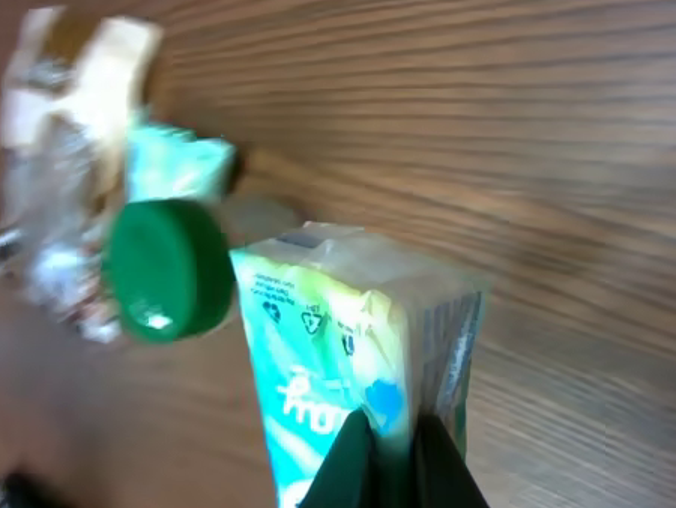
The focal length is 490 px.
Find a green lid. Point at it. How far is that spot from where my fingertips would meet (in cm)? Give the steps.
Where the fingertips would meet: pixel (407, 439), depth ≈ 9.5 cm
Green lid: pixel (167, 269), depth ≈ 20.9 cm
Forward = object depth − fingertip depth = 20.9 − 9.5 = 11.4 cm
Right of the fingertips ≈ -10.4 cm
Down from the fingertips ≈ -3.1 cm
Distance = √(forward² + right² + down²) = √(11.4² + (-10.4)² + (-3.1)²) = 15.7 cm
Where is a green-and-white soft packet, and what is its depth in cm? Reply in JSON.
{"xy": [364, 313], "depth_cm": 8.4}
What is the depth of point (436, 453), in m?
0.07
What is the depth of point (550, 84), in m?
0.20
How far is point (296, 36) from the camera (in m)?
0.26
